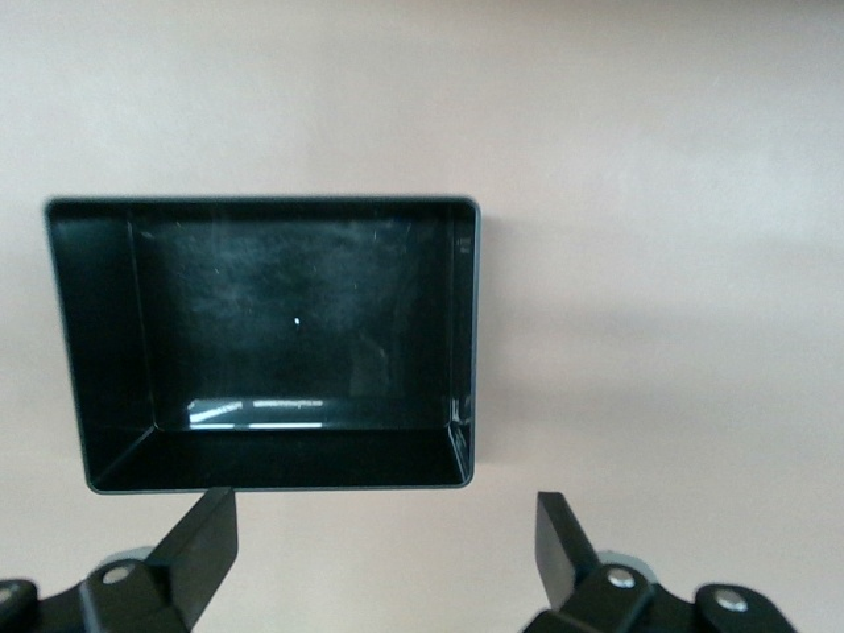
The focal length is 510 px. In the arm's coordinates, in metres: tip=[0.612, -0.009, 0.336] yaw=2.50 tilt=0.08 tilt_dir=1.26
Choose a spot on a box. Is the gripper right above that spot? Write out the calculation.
Box: at (271, 343)
Going straight down, the gripper lands at: (400, 315)
Error right in the image ~ -0.124 m
Error up in the image ~ -0.024 m
Image right, in the arm's axes = (cos(yaw), sin(yaw)) = (cos(2.50), sin(2.50)) = (-0.801, 0.598)
Image up, in the arm's axes = (-sin(yaw), cos(yaw)) = (-0.598, -0.801)
Move = error right * image right + error up * image up = -0.124 * (-0.801, 0.598) + (-0.024) * (-0.598, -0.801) = (0.114, -0.055) m
Goal = tip + move = (0.612, -0.009) + (0.114, -0.055) = (0.726, -0.064) m
Distance to move = sqrt(0.114**2 + (-0.055)**2) = 0.127 m
Lined up (within 0.02 m)? 0.127 >= 0.02, so no
